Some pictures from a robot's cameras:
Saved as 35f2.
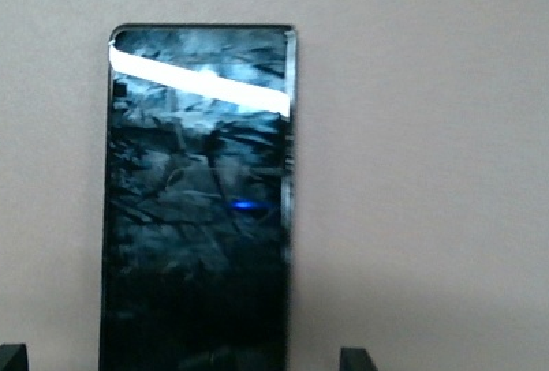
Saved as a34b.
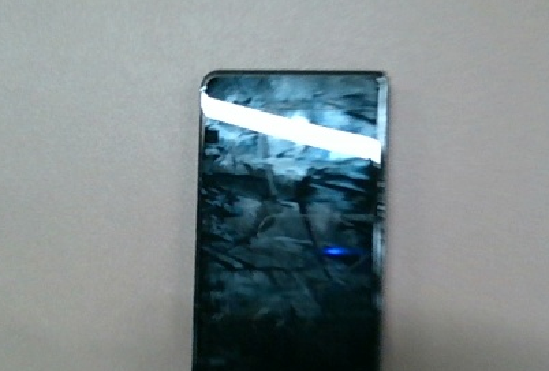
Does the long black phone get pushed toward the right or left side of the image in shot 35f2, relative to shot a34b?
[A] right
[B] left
[B] left
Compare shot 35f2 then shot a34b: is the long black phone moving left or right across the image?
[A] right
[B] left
[A] right
